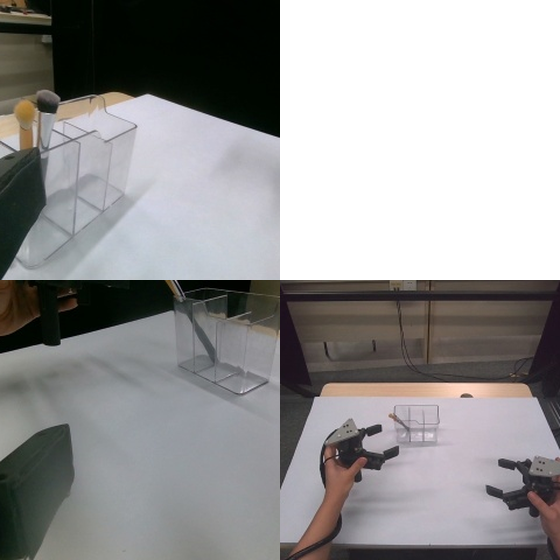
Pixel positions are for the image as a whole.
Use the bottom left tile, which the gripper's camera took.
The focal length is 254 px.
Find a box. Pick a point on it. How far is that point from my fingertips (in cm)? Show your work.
Where the fingertips would meet: pixel (178, 434), depth ≈ 11.2 cm
Box: pixel (229, 337), depth ≈ 27.9 cm
Ahead = object depth - fingertip depth = 27.9 - 11.2 = 16.7 cm
Right of the fingertips ≈ 7.0 cm
Down from the fingertips ≈ -9.7 cm
Total distance = √(ahead² + right² + down²) = √(16.7² + 7.0² + (-9.7)²) = 20.5 cm
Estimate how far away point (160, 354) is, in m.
0.43
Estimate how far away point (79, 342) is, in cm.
52.6
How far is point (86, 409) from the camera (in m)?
0.31
